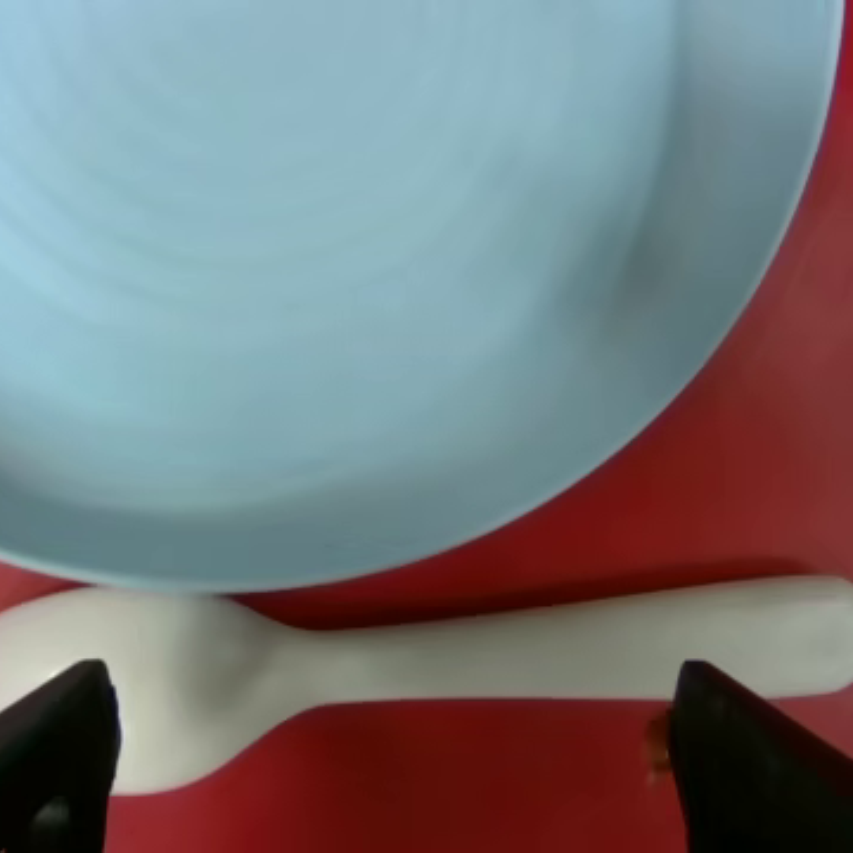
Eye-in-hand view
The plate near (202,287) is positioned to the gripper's left.
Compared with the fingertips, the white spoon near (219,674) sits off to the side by 2.8 centimeters left.
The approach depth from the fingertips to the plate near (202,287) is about 5.1 centimeters.
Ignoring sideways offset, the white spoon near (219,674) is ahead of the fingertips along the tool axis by 2.3 centimeters.
